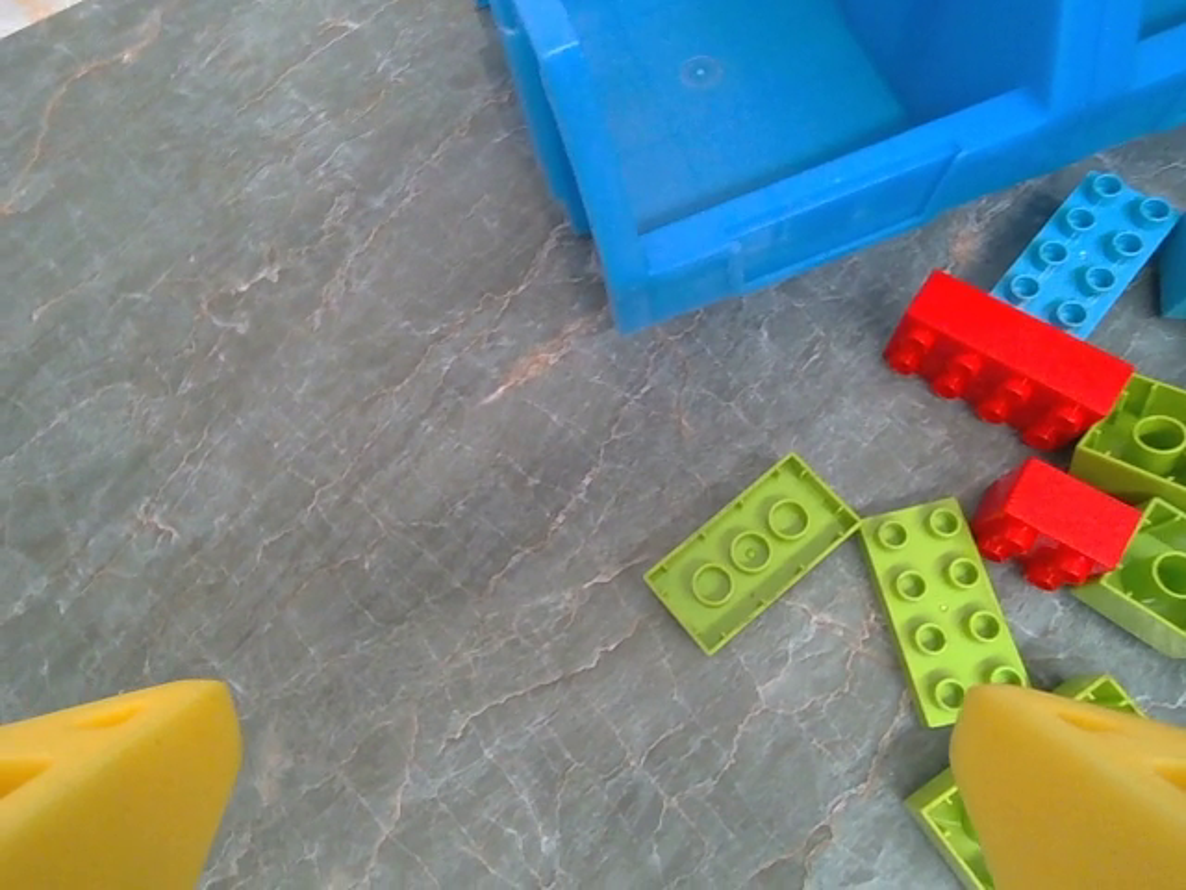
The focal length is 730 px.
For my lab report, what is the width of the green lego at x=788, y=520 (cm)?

3.2 centimeters

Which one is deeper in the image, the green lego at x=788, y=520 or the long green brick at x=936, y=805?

the green lego

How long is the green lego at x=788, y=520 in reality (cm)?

6.4 centimeters

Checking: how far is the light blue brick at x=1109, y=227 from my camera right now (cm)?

24.1 centimeters

